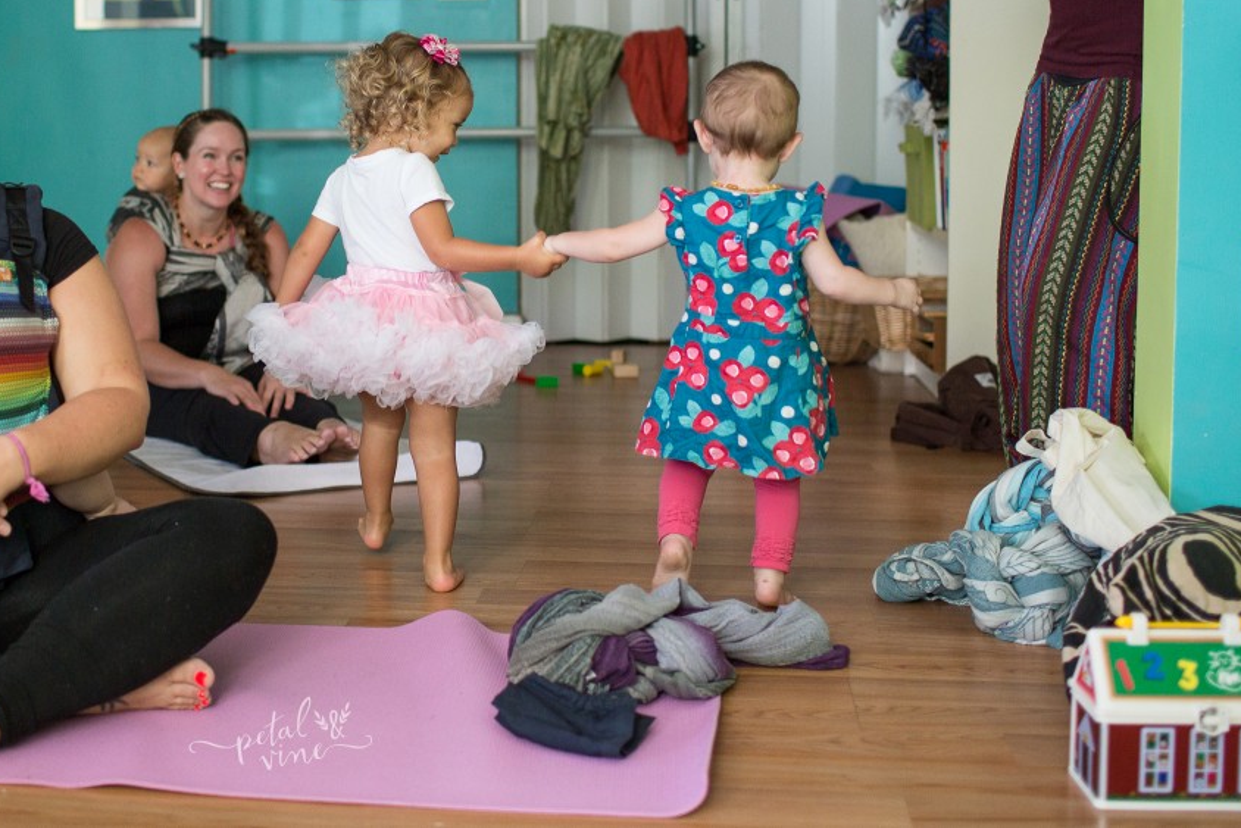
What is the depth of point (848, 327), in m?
4.625
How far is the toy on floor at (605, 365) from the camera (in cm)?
448.0
